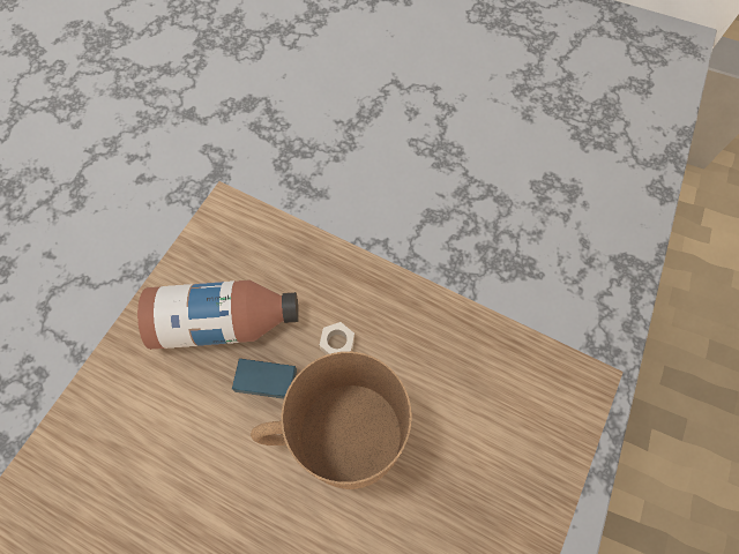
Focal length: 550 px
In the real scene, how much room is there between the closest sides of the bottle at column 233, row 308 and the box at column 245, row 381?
About 15 millimetres.
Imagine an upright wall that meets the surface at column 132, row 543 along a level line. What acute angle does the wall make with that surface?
About 90 deg.
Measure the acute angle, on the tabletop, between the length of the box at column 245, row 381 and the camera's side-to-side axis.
About 8 deg.
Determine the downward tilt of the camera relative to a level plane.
About 67 deg.
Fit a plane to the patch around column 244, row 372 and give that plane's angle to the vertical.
About 90 deg.
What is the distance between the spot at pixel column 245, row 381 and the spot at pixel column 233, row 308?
About 74 millimetres.
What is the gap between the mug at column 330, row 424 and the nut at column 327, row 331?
About 27 millimetres.
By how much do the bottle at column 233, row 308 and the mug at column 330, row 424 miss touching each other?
About 69 millimetres.
